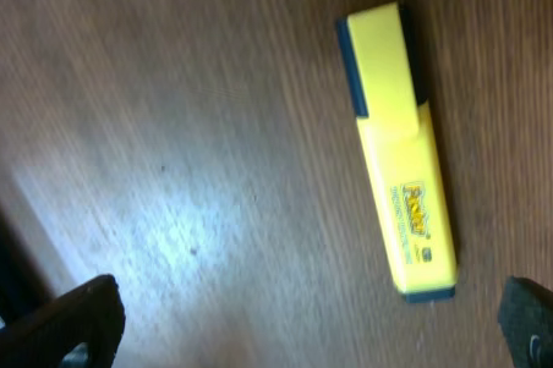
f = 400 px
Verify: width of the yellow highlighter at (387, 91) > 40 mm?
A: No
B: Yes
A
